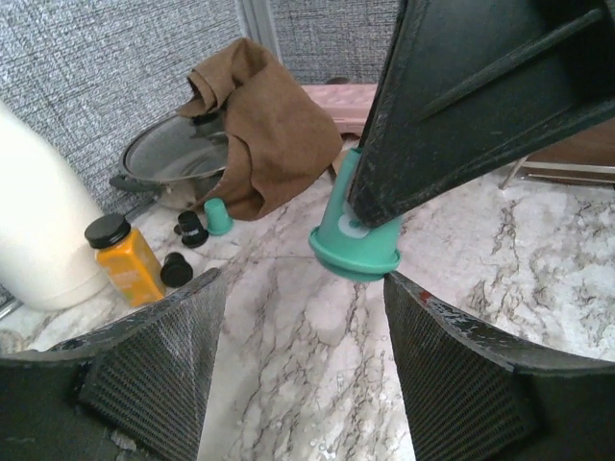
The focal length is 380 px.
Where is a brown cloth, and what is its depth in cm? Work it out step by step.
Pixel: (284, 141)
Endpoints: (188, 77), (297, 194)
Size in the image = √((297 - 188)² + (194 - 77)²) = 160 px
Real size ≈ 21.5 cm
Depth = focal length × real size / size in the image = 380 × 21.5 / 160 = 51.1 cm
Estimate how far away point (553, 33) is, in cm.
9.3
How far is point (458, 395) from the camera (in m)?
0.075
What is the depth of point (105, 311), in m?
0.437
